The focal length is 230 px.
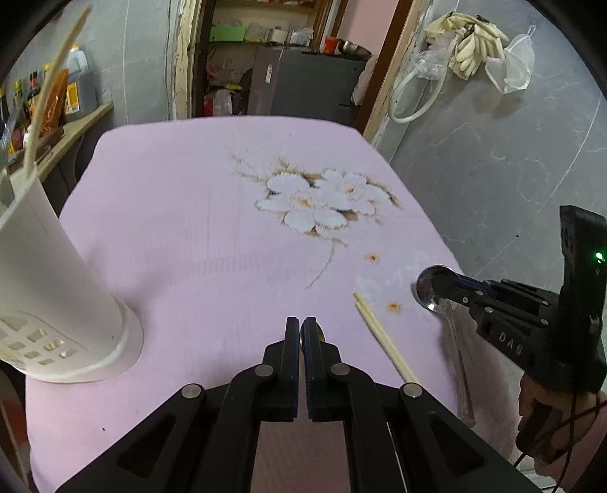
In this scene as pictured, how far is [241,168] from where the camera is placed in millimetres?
263

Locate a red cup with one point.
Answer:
[331,44]

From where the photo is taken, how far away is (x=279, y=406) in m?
0.063

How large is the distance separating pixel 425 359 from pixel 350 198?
0.196 metres

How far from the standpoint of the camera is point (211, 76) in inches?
46.18

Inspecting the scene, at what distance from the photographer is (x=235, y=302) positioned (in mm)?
163

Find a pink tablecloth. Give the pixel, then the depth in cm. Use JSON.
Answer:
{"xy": [182, 242], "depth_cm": 18.3}

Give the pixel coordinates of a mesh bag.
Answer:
(510,72)

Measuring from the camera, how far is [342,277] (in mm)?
193

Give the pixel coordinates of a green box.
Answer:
(227, 33)

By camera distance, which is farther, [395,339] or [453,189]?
[453,189]

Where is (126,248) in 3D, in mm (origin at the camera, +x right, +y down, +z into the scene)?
(-154, -14, 166)

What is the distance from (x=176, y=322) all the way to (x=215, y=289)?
0.039 m

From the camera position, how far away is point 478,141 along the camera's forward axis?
1.577 ft

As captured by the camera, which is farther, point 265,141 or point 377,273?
point 265,141

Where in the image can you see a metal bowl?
(351, 47)

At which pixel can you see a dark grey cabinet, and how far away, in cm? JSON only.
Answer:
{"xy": [307, 85], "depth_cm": 85.5}

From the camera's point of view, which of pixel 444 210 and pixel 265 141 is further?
pixel 444 210

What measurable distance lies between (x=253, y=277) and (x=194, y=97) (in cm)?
77.3

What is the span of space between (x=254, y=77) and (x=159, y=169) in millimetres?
1278

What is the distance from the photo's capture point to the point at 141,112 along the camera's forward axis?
475 mm

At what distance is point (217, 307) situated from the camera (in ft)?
0.517

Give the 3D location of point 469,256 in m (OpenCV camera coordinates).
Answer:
(0.542, -0.026, 0.601)
